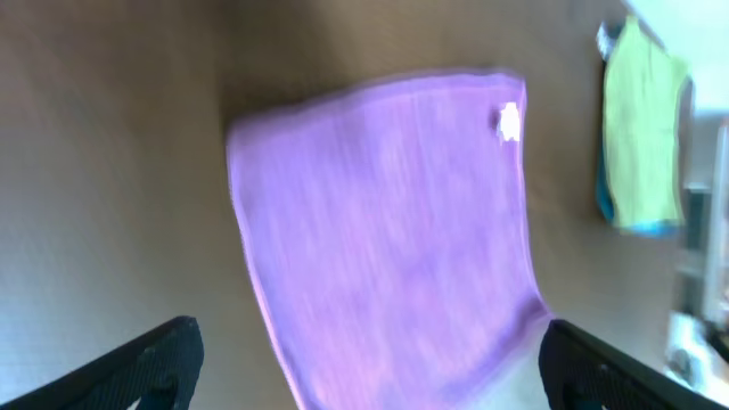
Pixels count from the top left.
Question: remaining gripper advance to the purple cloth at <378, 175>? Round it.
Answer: 20 cm

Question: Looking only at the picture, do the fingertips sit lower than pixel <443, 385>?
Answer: no

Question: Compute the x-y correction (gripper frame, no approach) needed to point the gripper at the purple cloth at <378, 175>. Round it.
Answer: 1 cm to the right and 3 cm down

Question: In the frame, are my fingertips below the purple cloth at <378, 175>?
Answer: yes

